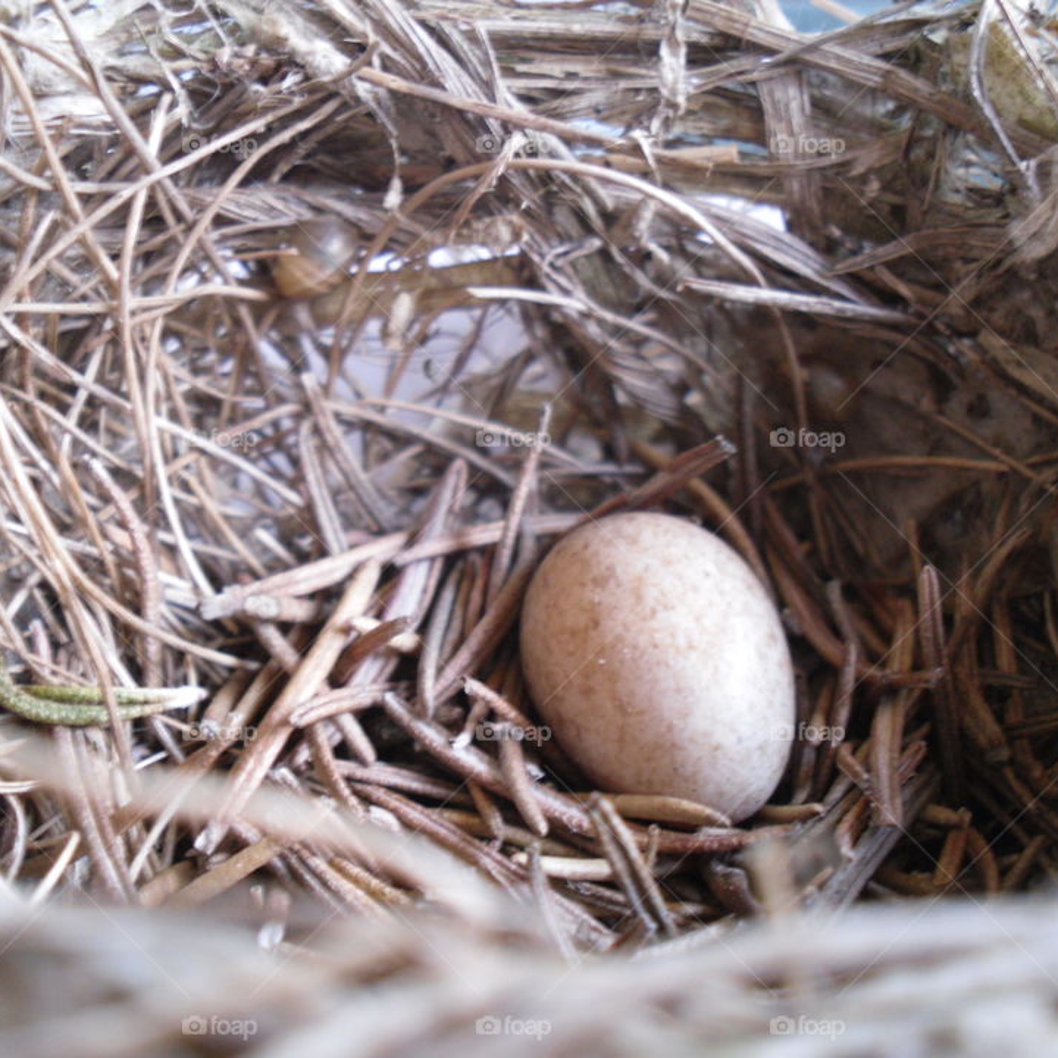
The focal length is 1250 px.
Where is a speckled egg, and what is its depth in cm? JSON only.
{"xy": [659, 663], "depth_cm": 6.7}
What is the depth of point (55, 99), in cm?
6.5
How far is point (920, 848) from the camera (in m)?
0.068
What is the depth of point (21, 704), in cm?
6.4
